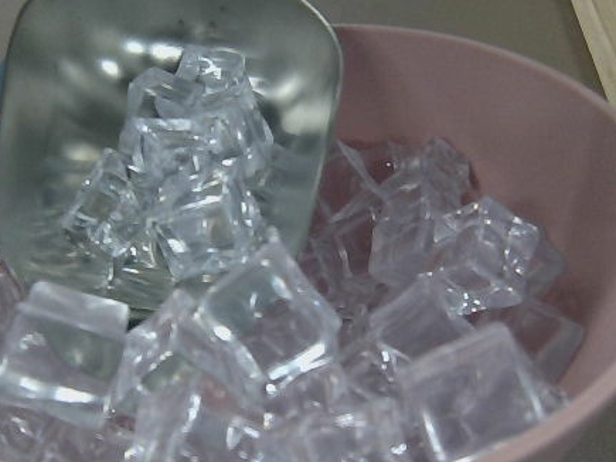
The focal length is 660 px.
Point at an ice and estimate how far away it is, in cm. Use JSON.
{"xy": [63, 346], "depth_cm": 16.2}
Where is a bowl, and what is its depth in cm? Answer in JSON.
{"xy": [554, 152], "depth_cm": 20.8}
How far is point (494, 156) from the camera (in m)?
0.226
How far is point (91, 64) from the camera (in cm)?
21.4
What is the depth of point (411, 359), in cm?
16.5
